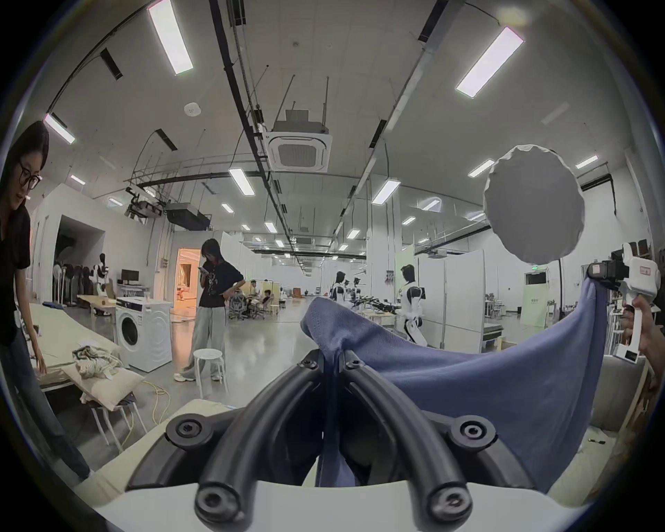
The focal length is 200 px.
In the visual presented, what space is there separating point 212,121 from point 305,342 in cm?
618.0

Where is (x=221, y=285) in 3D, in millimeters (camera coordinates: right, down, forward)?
(-1264, 208, 2004)

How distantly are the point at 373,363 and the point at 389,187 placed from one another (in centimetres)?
453.8

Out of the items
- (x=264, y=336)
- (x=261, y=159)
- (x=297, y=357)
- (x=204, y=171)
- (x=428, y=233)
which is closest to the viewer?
(x=297, y=357)

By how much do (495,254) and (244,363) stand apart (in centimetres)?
995.9

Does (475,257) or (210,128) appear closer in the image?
(475,257)

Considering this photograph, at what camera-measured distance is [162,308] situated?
1859 millimetres

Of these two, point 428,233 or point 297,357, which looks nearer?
point 297,357

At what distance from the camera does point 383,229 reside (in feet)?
21.636

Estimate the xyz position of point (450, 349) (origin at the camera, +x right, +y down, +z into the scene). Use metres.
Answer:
(2.113, 1.493, 2.927)

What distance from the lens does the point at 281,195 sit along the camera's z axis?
7.597 metres

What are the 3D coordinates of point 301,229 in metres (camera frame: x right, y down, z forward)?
(-1.523, -1.808, 9.282)

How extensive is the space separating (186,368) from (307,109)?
5516 millimetres

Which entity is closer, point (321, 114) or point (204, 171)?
point (321, 114)

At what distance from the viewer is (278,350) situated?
352.6 cm

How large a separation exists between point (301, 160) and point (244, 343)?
3.752 meters

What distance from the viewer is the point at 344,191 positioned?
23.848ft

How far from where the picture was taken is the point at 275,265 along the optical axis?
800.1cm

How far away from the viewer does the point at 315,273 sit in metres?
8.246

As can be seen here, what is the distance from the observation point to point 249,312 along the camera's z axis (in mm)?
6601

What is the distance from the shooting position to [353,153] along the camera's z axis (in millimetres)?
5420

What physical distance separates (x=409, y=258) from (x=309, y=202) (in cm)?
537.0

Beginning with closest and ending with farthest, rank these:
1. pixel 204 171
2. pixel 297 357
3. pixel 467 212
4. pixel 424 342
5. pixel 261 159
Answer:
1. pixel 424 342
2. pixel 297 357
3. pixel 261 159
4. pixel 204 171
5. pixel 467 212
